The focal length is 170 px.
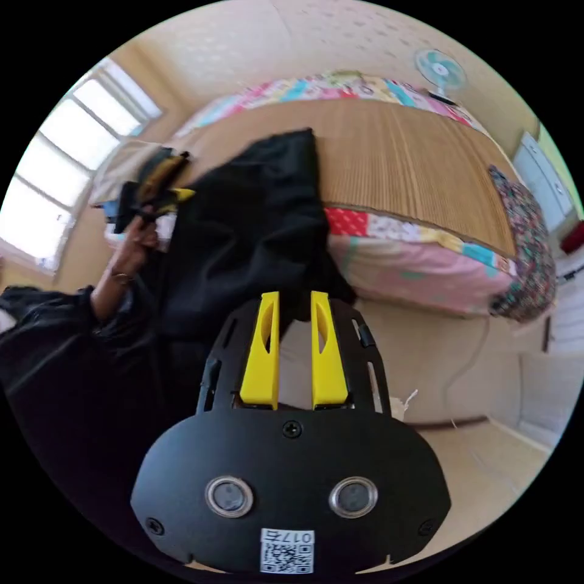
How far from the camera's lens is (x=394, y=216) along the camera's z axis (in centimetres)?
22.6

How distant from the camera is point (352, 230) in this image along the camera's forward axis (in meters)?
0.261

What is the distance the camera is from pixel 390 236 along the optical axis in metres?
0.233

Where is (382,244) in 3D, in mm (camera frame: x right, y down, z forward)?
(149, -87, 253)

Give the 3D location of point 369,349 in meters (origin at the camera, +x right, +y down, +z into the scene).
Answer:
(0.037, 0.025, 0.076)

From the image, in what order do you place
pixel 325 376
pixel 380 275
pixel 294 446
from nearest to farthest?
pixel 294 446
pixel 325 376
pixel 380 275

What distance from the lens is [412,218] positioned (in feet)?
0.706

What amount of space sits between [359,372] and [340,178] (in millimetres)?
323

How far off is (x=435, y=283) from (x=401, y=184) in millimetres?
213

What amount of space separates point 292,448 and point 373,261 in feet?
1.071

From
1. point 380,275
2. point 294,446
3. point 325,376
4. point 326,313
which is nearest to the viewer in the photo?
point 294,446

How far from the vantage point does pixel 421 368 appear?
45.7 centimetres

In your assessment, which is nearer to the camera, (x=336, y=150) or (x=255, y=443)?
(x=255, y=443)

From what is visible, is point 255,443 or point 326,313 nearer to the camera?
point 255,443

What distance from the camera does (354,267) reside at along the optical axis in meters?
0.344

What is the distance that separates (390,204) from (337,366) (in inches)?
10.99

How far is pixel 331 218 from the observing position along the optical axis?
267 mm

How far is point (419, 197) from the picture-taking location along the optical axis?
21.6 cm

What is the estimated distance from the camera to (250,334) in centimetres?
8.4

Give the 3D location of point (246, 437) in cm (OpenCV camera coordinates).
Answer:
(-1.4, 4.3, 4.1)

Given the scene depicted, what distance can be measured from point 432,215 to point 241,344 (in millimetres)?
324

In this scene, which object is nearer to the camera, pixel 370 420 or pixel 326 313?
pixel 370 420

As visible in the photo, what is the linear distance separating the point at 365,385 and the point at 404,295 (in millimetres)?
430
